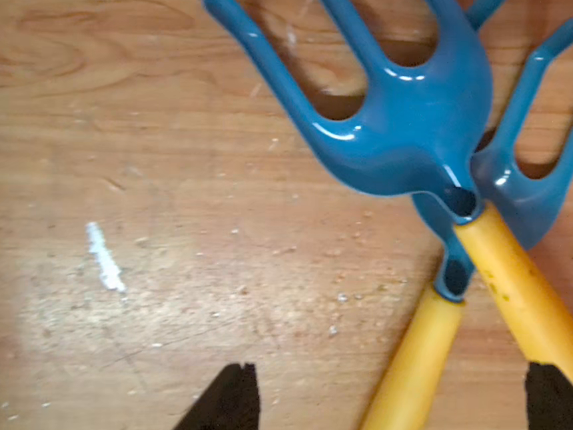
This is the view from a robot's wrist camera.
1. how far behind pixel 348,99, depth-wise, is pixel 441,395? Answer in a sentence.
In this image, pixel 441,395 is behind pixel 348,99 by roughly 47 millimetres.
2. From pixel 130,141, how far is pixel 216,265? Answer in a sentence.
The actual distance between pixel 130,141 and pixel 216,265 is close to 54 millimetres.
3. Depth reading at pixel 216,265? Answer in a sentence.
Pixel 216,265 lies at roughly 196 millimetres from the camera.
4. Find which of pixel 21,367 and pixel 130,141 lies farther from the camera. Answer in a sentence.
Between pixel 21,367 and pixel 130,141, the greater distance from the camera belongs to pixel 21,367.
